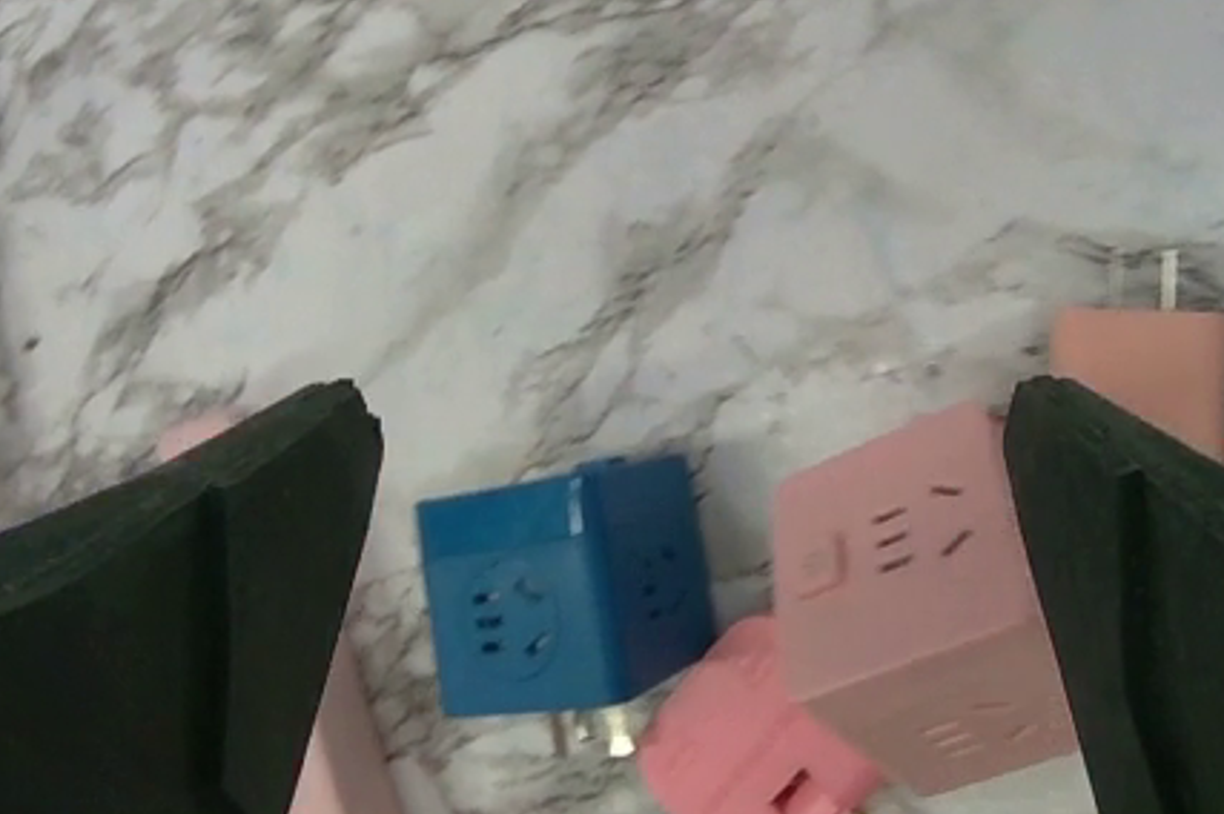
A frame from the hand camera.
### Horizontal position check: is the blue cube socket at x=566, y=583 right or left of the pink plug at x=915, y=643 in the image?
Left.

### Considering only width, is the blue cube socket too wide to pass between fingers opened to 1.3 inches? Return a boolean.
True

